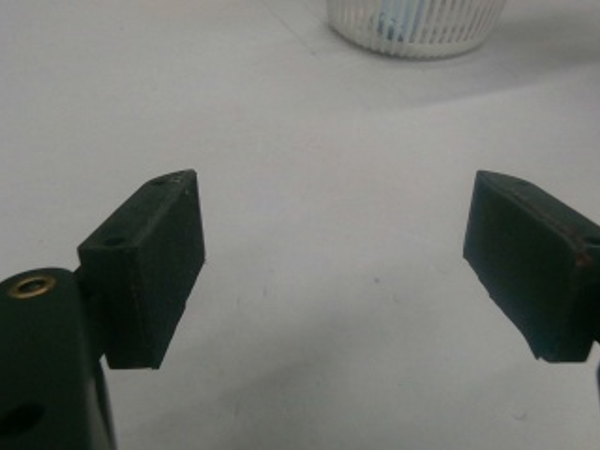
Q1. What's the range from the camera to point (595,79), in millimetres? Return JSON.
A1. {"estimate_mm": 278}

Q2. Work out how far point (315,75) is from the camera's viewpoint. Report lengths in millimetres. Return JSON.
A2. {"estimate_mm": 250}

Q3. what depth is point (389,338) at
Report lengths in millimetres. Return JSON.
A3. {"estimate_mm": 138}

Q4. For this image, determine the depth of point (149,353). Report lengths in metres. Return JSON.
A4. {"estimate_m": 0.080}

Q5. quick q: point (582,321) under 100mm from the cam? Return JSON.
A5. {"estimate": true}

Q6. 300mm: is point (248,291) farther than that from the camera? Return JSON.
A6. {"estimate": false}

